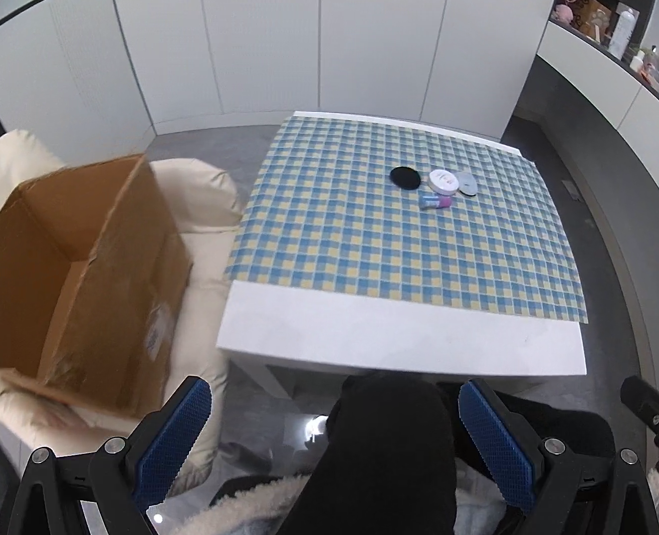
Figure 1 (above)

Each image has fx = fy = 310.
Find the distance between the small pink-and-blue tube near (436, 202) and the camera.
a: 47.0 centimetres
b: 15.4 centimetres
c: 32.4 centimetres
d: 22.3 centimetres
a
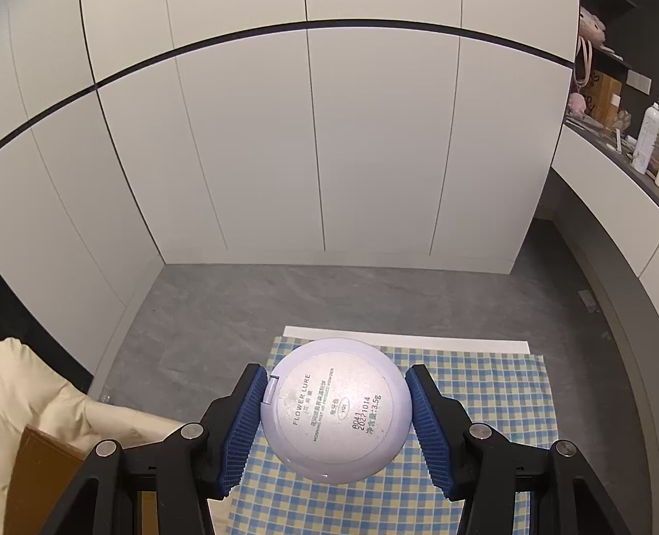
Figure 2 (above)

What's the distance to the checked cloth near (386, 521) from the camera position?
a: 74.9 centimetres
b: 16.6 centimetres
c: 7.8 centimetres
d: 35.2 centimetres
d
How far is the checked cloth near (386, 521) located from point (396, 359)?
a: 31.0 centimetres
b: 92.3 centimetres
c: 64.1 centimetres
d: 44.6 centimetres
a
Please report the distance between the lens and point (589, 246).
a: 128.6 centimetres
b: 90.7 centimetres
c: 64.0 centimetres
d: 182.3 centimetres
a
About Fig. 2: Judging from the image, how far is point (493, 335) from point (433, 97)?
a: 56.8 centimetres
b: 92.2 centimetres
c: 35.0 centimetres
b
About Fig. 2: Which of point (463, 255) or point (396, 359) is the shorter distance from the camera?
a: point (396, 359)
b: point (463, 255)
a
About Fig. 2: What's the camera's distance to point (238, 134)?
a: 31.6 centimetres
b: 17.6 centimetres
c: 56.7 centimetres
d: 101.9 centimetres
d
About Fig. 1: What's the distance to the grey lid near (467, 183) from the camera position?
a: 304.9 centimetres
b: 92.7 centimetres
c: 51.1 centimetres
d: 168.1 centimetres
c
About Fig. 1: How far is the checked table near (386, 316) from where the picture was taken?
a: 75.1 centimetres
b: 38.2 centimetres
b
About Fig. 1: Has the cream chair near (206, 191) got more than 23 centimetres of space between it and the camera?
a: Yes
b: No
a
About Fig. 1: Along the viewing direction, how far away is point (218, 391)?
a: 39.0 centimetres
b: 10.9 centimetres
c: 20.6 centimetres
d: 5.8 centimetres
a
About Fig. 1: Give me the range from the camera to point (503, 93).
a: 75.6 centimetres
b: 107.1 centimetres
b
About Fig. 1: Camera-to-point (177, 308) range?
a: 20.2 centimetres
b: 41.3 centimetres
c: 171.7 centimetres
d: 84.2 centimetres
b
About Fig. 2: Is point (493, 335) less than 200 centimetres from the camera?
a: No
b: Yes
b
